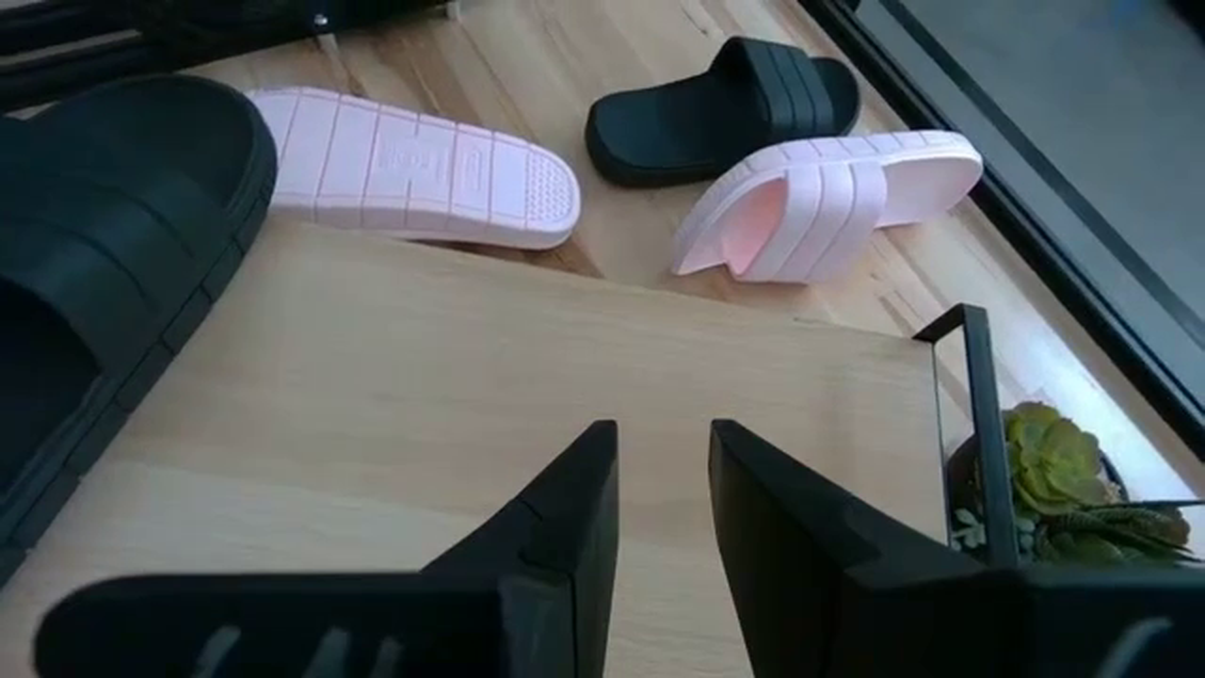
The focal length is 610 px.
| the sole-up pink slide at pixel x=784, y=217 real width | 10 cm |
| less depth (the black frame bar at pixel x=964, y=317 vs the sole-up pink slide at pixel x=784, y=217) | The black frame bar |
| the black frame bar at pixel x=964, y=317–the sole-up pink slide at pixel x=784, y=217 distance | 16 cm |
